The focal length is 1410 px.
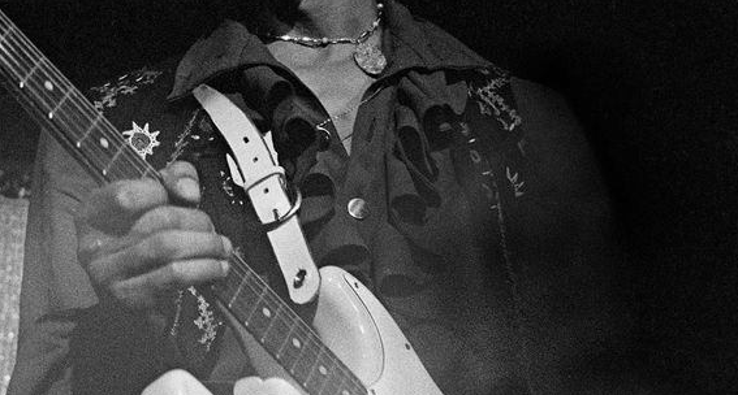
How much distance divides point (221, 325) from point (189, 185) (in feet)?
0.67

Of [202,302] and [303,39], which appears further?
[303,39]

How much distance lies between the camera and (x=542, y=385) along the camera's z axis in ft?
5.10

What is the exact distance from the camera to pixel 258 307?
134cm

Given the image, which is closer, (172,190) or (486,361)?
(172,190)

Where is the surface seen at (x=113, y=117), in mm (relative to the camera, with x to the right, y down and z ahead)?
(-293, -92, 1605)

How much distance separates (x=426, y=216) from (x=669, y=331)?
2.44 feet

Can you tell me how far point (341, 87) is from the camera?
170 cm

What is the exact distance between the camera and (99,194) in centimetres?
122

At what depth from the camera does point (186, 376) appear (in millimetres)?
1177

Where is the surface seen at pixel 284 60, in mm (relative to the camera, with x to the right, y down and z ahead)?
(-104, -168, 1731)

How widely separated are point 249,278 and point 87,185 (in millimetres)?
285

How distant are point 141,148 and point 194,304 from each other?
0.78ft

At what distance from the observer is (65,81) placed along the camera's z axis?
1330 millimetres

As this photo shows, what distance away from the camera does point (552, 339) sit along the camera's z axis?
1591mm

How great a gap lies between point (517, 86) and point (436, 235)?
0.29 metres

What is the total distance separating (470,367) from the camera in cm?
151

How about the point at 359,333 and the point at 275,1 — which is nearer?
the point at 359,333

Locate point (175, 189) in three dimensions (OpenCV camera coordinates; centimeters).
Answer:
(-17, -1, 124)

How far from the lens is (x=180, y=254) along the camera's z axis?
47.8 inches

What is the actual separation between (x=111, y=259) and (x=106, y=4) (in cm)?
99
